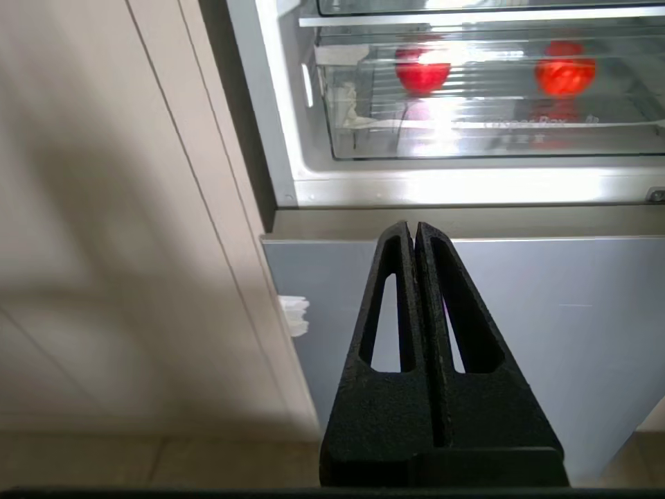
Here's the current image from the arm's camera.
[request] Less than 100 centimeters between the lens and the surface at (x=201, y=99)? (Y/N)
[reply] Y.
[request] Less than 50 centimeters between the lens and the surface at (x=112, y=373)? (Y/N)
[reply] N.
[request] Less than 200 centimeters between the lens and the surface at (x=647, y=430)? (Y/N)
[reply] Y.
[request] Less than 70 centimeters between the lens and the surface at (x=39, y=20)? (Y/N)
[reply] Y.
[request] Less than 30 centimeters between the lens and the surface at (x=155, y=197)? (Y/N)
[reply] N.
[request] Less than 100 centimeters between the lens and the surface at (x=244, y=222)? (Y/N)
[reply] Y.
